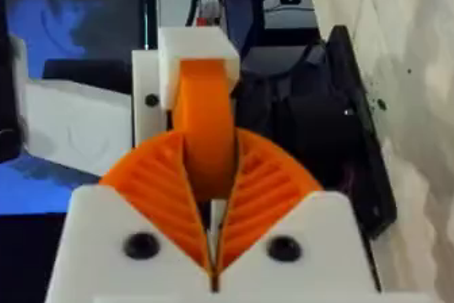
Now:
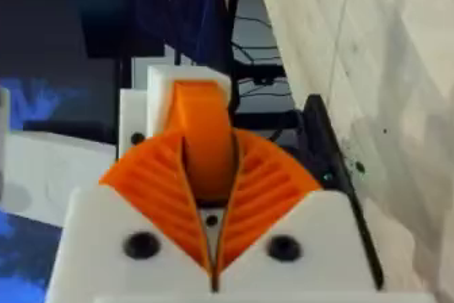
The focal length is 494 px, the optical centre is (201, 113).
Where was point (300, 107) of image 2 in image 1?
[325, 38]
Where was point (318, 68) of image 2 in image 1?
[345, 0]
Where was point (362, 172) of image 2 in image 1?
[383, 109]
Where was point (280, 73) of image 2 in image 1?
out of view
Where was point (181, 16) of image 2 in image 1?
out of view
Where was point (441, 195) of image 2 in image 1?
out of view
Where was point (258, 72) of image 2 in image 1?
out of view
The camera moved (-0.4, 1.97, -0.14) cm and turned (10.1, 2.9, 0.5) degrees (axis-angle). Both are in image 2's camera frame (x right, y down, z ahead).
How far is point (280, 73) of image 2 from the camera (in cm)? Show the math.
In image 1: out of view, so can't triangulate
Depth by eye ~ 114.2 cm
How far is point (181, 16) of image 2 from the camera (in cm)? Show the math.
In image 1: out of view, so can't triangulate
Depth by eye ~ 115.3 cm
